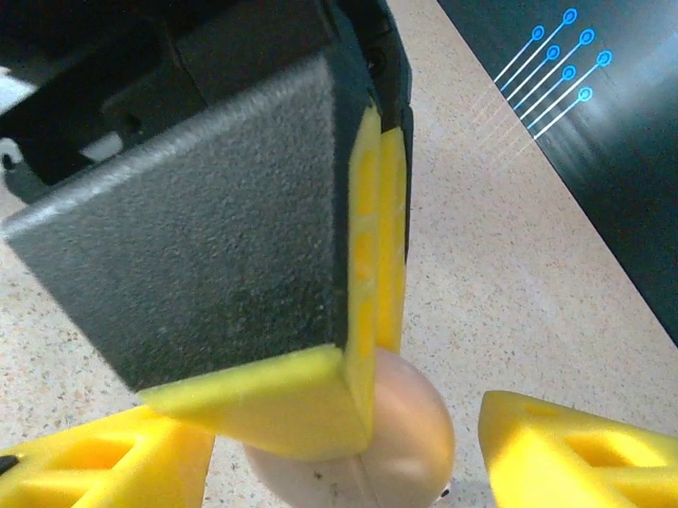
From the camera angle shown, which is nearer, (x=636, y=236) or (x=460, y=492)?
(x=460, y=492)

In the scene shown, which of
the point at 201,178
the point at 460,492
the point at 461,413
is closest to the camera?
the point at 201,178

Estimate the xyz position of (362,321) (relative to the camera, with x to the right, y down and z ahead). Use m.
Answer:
(0.003, 0.009, 0.061)

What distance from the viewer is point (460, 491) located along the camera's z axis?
31.4 centimetres

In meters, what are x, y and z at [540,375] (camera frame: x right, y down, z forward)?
(0.194, 0.113, 0.399)

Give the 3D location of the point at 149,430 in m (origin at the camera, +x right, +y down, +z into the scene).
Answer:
(-0.033, 0.030, 0.072)

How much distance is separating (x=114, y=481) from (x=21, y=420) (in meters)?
0.239

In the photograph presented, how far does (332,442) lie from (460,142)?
0.506 m

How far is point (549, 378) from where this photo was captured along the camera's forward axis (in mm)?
401

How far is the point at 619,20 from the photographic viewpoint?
0.485 m

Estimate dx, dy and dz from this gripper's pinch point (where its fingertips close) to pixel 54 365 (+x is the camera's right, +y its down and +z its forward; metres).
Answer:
(-0.176, 0.031, 0.158)

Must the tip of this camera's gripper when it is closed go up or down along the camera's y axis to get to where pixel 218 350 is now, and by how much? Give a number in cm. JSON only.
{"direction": "up", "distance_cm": 2.2}

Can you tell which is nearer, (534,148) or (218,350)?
(218,350)

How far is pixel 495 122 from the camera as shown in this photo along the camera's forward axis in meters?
0.576

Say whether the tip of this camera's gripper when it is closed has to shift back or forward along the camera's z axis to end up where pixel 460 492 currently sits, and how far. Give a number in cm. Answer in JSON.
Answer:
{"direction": "forward", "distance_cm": 22.1}

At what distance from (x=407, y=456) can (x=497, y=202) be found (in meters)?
0.466

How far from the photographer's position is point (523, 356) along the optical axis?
401 mm

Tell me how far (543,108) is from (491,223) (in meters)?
0.232

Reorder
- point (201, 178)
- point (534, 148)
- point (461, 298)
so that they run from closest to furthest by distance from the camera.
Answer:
1. point (201, 178)
2. point (461, 298)
3. point (534, 148)

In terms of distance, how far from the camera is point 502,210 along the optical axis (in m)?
0.492

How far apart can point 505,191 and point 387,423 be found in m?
0.494

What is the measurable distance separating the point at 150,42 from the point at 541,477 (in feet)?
0.294

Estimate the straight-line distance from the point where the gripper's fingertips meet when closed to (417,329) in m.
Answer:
0.283

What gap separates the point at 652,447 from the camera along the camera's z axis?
0.211 ft

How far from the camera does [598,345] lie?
0.450m

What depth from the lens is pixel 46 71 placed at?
63 millimetres

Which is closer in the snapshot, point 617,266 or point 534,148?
point 617,266
